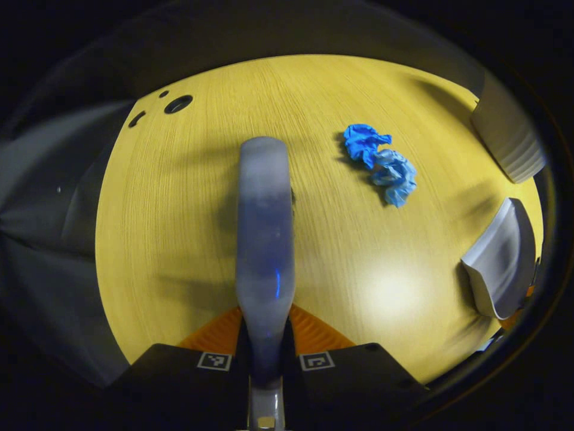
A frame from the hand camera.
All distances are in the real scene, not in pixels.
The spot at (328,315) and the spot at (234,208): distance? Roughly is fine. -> approximately 14 centimetres
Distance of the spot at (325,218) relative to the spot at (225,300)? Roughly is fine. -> approximately 12 centimetres
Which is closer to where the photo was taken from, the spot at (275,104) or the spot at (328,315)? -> the spot at (328,315)
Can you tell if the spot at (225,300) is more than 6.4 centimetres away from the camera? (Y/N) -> Y
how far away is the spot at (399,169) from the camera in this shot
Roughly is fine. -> approximately 15 centimetres
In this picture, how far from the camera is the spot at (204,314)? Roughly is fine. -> approximately 15 centimetres
